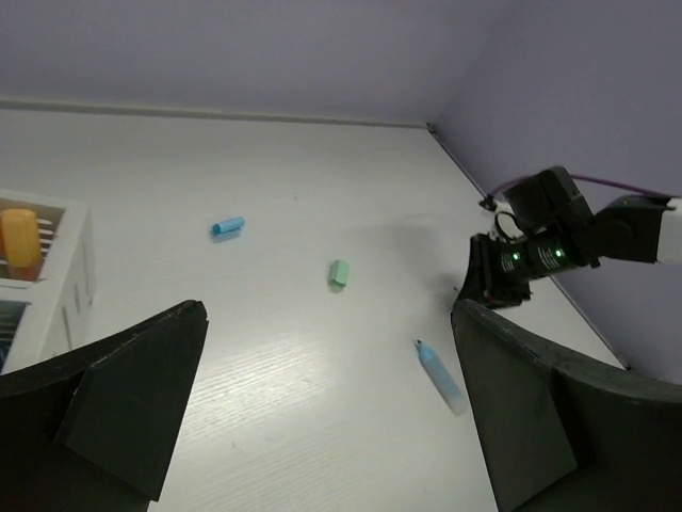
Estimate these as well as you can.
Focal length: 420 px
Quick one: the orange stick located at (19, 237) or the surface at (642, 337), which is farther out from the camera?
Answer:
the surface at (642, 337)
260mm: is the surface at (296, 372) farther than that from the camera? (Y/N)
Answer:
Y
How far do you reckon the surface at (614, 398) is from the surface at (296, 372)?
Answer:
434mm
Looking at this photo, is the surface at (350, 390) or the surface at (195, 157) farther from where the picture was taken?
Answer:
the surface at (195, 157)
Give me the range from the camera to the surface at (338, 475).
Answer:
421mm
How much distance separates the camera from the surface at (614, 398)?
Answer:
62mm
